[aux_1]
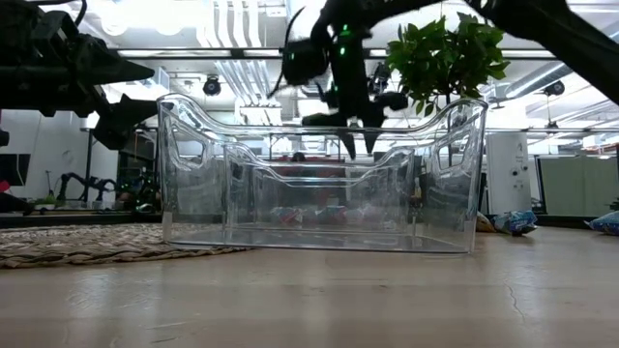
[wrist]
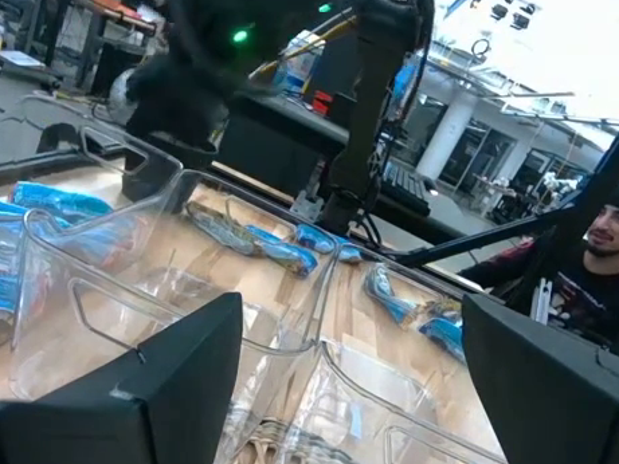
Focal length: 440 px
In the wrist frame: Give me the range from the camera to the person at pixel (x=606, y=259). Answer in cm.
139.1 centimetres.
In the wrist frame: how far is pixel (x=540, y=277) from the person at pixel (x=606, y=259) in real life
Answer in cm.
Best guess: 86.5 centimetres.
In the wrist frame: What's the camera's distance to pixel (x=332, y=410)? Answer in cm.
I'd say 35.4 centimetres.
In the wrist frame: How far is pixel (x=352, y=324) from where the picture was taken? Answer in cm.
Roughly 52.0 centimetres.
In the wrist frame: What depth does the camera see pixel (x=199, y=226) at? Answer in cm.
Maybe 55.7 centimetres.
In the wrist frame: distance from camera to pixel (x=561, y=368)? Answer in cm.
6.8 centimetres from the camera.
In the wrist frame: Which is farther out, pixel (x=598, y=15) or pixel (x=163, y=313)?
I think pixel (x=598, y=15).
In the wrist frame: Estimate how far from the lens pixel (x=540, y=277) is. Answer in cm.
Close to 73.8 centimetres.
